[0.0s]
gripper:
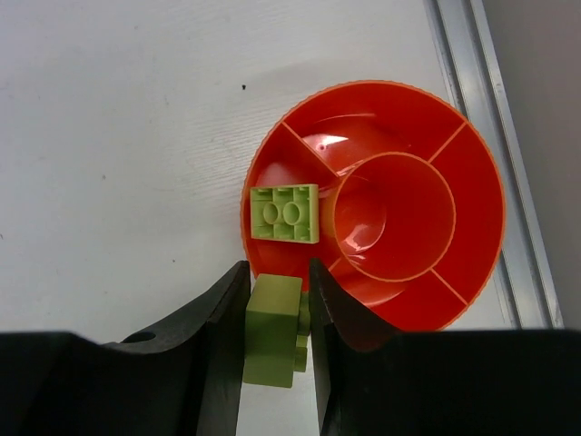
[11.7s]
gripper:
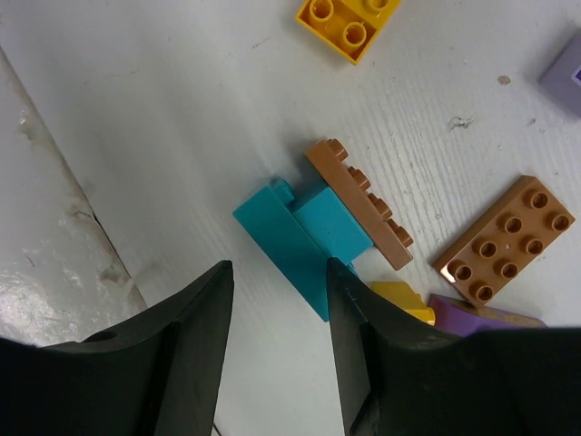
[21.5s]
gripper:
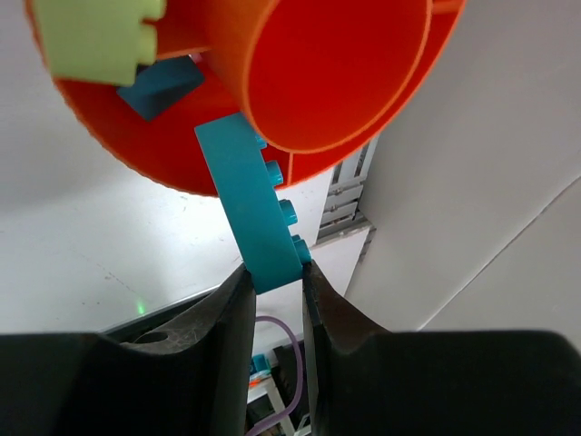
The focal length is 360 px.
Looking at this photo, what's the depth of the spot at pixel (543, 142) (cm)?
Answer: Approximately 26.0 cm
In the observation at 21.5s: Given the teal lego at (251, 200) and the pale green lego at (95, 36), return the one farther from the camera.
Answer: The teal lego
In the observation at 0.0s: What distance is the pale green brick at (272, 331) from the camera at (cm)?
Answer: Approximately 12.3 cm
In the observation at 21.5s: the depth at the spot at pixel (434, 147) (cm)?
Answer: Approximately 34.4 cm
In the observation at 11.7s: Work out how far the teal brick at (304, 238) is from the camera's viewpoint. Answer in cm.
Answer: Approximately 14.8 cm
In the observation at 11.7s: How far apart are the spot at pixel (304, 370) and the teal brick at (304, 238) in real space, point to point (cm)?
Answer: Approximately 9.1 cm
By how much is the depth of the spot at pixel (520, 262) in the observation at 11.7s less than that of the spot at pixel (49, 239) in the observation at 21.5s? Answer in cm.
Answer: 7.4 cm
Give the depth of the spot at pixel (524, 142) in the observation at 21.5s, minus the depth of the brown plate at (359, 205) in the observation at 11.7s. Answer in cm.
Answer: 12.5 cm
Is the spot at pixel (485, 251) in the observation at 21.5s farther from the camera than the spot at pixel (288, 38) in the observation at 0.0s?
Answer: Yes
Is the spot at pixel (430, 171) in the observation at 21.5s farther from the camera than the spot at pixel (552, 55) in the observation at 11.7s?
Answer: Yes
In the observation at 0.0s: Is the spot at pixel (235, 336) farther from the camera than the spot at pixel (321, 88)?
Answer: No
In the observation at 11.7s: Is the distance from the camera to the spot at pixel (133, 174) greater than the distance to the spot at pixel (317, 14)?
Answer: Yes
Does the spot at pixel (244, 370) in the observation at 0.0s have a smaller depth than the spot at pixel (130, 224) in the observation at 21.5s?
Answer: Yes
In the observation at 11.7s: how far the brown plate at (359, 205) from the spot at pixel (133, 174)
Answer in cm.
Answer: Approximately 10.8 cm
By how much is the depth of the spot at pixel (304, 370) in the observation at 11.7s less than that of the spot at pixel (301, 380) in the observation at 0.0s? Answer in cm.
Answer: 9.2 cm
